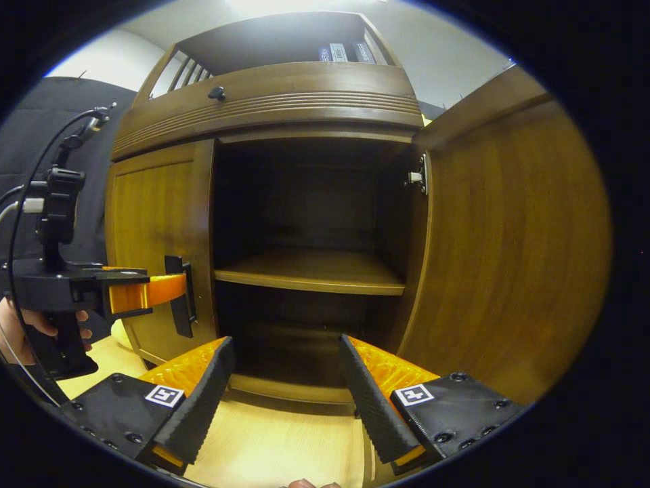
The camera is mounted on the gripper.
Of point column 154, row 221 and point column 437, row 148, the shallower in depth is point column 437, row 148.
Looking through the camera, point column 355, row 160 is about 42 centimetres away.
The depth of the shelf at column 313, row 271 is 32 centimetres.
